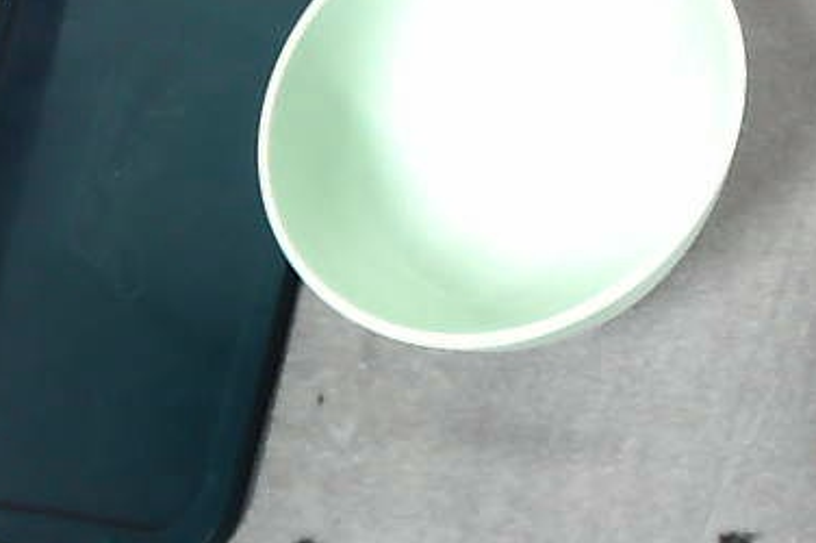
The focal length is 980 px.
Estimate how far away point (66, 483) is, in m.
0.33
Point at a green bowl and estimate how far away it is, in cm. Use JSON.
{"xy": [504, 109], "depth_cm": 32.8}
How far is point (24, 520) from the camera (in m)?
0.33
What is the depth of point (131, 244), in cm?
34.9
